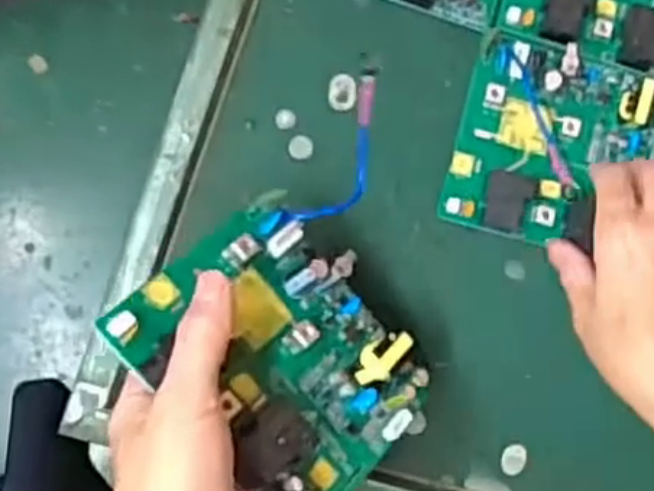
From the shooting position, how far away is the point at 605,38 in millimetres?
533

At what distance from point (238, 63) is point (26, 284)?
16.39 inches

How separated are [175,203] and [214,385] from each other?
17.6 cm

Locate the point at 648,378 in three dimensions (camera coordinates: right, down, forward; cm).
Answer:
(14.5, 6.0, 39.8)

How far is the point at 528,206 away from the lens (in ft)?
1.735

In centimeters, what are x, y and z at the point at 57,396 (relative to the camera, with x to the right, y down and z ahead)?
(-14.5, 8.3, 53.3)

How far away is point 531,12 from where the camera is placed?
21.07 inches

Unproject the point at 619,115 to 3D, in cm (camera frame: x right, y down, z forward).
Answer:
(17.3, -7.7, 52.9)

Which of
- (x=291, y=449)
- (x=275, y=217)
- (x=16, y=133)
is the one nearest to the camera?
(x=291, y=449)

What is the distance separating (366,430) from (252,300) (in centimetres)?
8.2

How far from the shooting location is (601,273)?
0.425 m

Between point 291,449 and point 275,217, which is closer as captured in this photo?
point 291,449

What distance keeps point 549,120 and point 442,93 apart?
65 millimetres

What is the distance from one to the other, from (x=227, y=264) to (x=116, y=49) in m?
0.503

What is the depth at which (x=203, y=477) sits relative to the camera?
342 mm

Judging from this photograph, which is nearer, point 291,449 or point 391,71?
point 291,449

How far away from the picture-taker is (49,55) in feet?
2.885

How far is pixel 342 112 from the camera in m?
0.539

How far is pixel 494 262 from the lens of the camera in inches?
20.98

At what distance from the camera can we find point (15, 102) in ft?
2.873

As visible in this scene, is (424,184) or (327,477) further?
(424,184)

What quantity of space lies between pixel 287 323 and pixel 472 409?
0.155 metres

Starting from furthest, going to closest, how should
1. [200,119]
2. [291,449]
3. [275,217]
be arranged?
[200,119] > [275,217] > [291,449]
